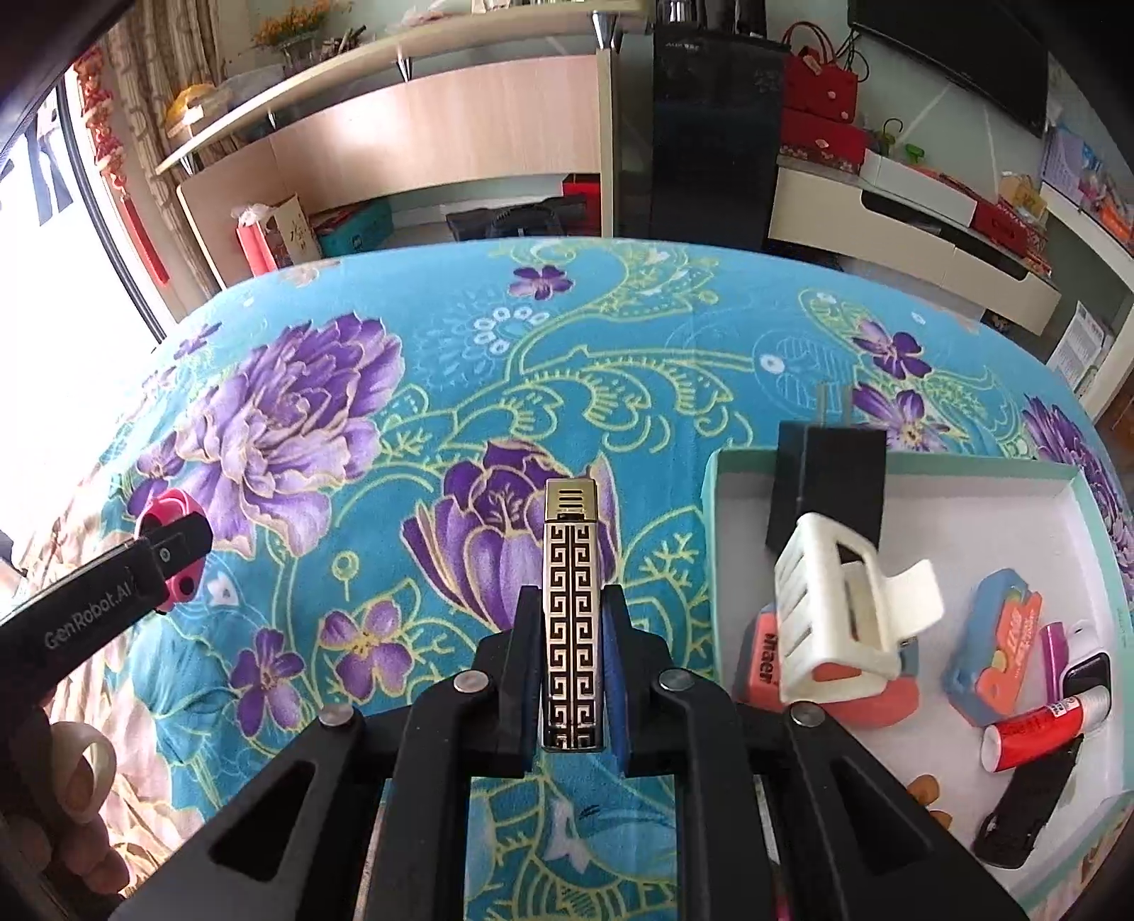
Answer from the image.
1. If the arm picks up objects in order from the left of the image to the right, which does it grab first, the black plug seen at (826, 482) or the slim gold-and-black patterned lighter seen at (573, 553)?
The slim gold-and-black patterned lighter.
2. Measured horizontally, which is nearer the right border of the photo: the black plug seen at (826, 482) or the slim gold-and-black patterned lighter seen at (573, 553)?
The black plug.
